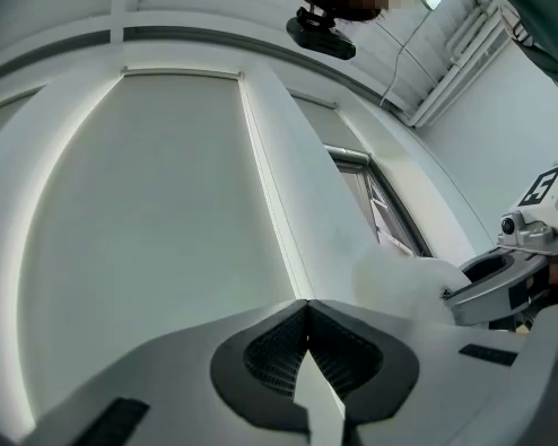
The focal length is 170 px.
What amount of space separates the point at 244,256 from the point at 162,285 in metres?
0.191

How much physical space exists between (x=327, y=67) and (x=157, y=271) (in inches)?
71.29

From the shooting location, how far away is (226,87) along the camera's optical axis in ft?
2.779

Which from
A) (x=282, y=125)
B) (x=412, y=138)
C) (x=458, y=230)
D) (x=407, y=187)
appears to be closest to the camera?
(x=282, y=125)

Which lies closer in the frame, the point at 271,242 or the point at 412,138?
the point at 271,242

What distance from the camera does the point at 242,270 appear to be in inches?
15.16

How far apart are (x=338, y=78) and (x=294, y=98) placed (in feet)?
2.025

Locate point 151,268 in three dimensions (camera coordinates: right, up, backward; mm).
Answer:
(-277, -97, -329)

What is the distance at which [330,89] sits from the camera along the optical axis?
114.2 centimetres

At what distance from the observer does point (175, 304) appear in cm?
30.9

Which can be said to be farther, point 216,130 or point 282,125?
point 216,130

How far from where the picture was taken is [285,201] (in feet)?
1.451

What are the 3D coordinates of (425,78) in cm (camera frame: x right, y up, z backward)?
(169.8, 178.0, -120.7)

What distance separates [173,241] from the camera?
0.373m

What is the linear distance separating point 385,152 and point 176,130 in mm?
1160

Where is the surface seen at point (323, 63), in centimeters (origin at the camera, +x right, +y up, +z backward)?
(33.8, 138.6, -111.0)

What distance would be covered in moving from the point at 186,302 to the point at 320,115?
1.311 metres

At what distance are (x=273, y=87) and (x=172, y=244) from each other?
2.291 ft

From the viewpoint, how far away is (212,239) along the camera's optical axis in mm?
402

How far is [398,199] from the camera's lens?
90.2cm

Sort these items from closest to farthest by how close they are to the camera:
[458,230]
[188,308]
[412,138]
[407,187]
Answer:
[188,308], [458,230], [407,187], [412,138]

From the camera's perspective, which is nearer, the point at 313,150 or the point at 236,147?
the point at 313,150

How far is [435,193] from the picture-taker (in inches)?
27.23
